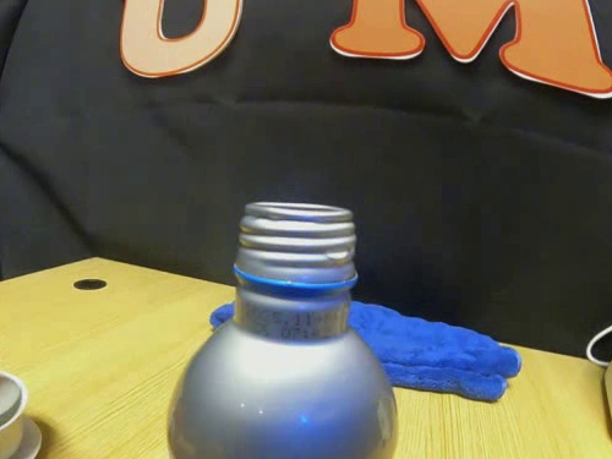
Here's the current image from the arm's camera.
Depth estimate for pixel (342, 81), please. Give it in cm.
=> 46.2 cm
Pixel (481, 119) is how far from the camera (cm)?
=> 40.9 cm
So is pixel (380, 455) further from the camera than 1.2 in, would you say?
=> Yes
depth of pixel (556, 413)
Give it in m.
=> 0.295 m
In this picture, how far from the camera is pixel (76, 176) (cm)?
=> 65.0 cm
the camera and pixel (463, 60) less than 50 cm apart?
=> Yes
